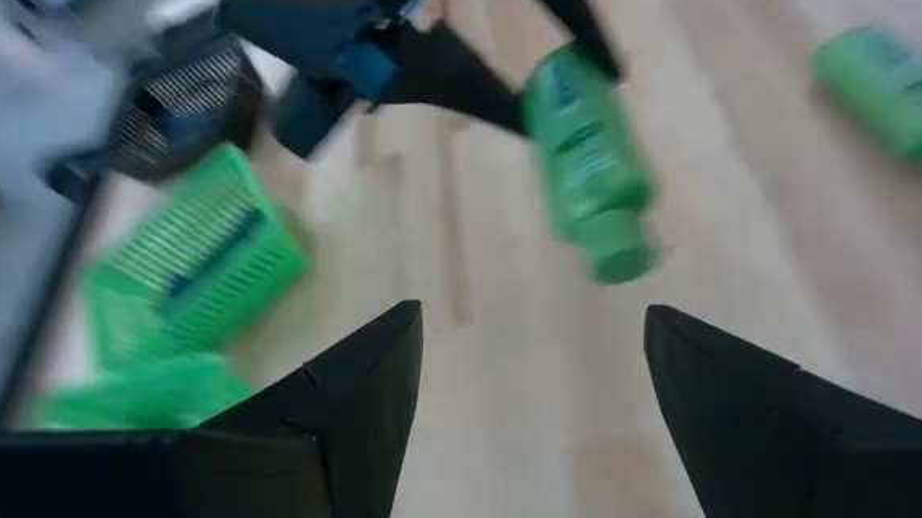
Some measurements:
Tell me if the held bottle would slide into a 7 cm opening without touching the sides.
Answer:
yes
